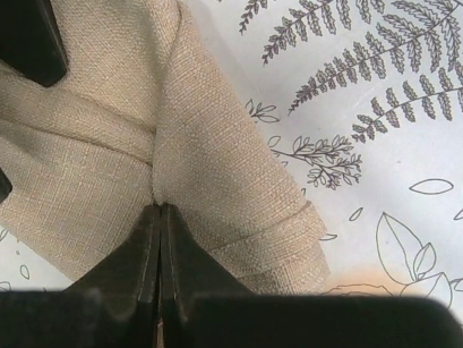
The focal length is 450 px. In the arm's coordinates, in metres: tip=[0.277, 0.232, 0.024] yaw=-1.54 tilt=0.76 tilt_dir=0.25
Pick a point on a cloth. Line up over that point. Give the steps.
Cloth: at (144, 125)
Going straight down, the gripper lands at: (168, 207)
Error right in the picture ≈ -0.006 m
Error up in the picture ≈ 0.030 m
Picture right, in the arm's axes = (cos(yaw), sin(yaw)) = (cos(-1.54), sin(-1.54)) = (0.031, -1.000)
Picture up, in the arm's axes = (-sin(yaw), cos(yaw)) = (1.000, 0.031)
Move = error right × picture right + error up × picture up = -0.006 × (0.031, -1.000) + 0.030 × (1.000, 0.031) = (0.030, 0.007) m
Goal = tip + move = (0.277, 0.232) + (0.030, 0.007) = (0.307, 0.239) m
Distance to move = √(0.030² + 0.007²) = 0.031 m
Lined up before the move (within 0.02 m)? 0.031 ≥ 0.02, so no
